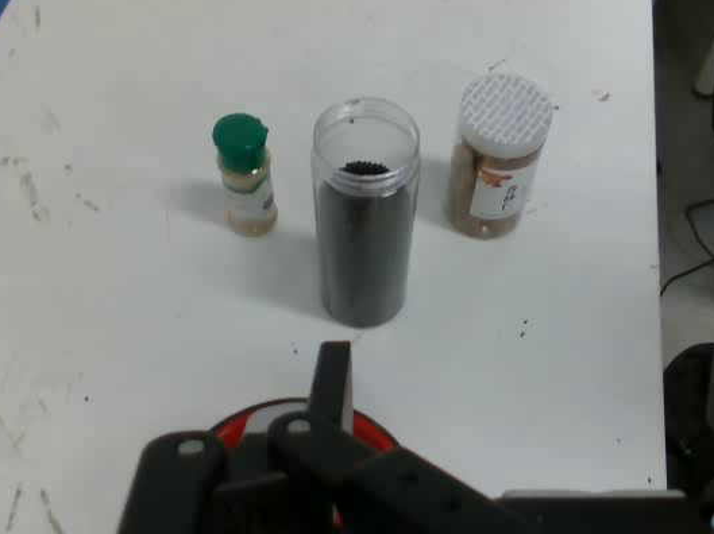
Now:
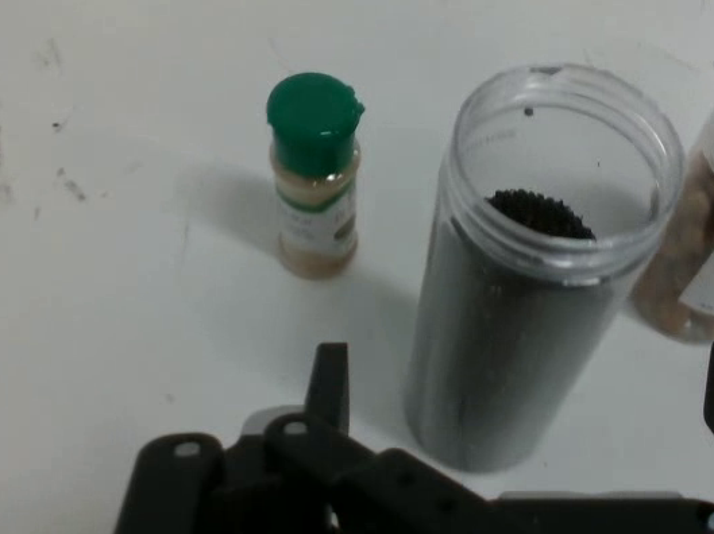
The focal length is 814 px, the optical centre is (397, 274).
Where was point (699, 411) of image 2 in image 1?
[492, 277]
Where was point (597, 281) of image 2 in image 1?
[396, 191]
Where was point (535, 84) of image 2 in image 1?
[348, 109]
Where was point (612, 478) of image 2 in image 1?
[445, 320]
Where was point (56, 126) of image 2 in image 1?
[67, 167]
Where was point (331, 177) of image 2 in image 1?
[255, 171]
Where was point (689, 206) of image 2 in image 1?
[460, 158]
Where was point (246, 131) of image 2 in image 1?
[193, 152]
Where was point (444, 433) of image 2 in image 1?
[344, 305]
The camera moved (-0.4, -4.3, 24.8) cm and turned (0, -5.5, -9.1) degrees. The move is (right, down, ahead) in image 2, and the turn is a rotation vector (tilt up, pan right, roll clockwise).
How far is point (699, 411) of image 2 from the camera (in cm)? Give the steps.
Same point in image 1: (492, 277)
Lens distortion: small
Without the rotation = (492, 277) rotated by (0, 5.5, 9.1) degrees = (570, 299)
Disparity in x = 570 − 699 = -129 px
Pixels from centre = 570 − 397 = 173 px
Depth = (focal length × move right − pixels from centre × move ahead) ÷ disparity = (814 × (-0.4) − 173 × 24.8) ÷ (-129) = (-325.6 − 4290.4) ÷ (-129) = -4616 ÷ (-129) = 35.8 cm
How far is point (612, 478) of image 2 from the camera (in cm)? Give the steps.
Same point in image 1: (445, 320)
Lens distortion: small
Without the rotation = (445, 320) rotated by (0, 5.5, 9.1) degrees = (516, 334)
Disparity in y = 334 − 478 = -144 px
Pixels from centre = 334 − 274 = 60 px
Depth = (focal length × move down − pixels from centre × move ahead) ÷ disparity = (814 × (-4.3) − 60 × 24.8) ÷ (-144) = (-3500.2 − 1488) ÷ (-144) = -4988.2 ÷ (-144) = 34.6 cm
